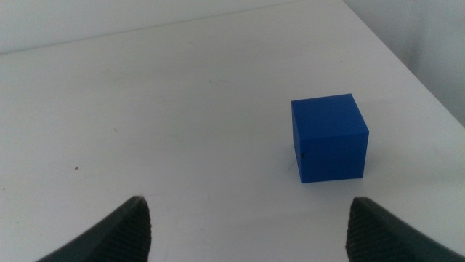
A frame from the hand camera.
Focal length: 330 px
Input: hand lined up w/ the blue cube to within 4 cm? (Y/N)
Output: N
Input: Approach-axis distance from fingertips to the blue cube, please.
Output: 12.7 cm forward.
